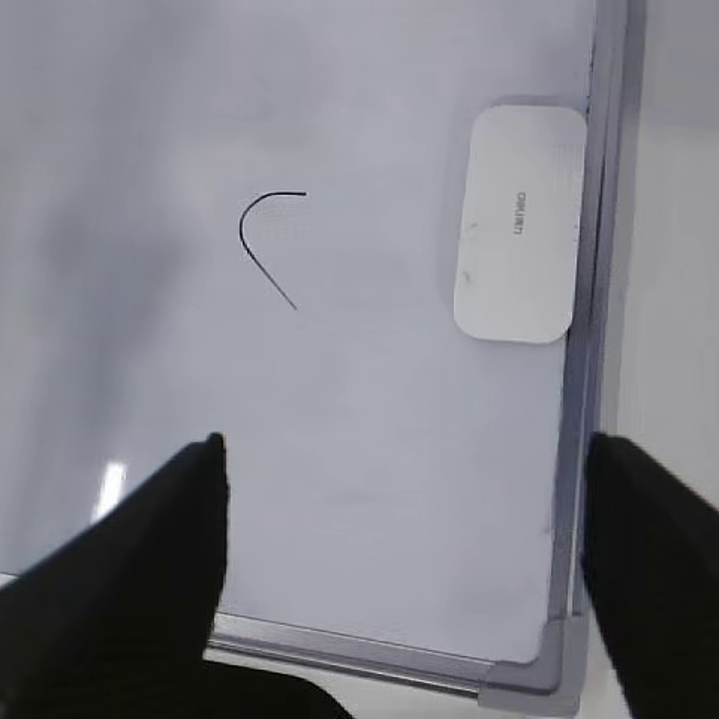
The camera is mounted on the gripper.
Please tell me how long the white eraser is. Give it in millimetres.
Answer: 130 millimetres.
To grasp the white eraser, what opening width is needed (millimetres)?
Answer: Approximately 60 millimetres.
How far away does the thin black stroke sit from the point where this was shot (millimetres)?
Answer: 444 millimetres or so.
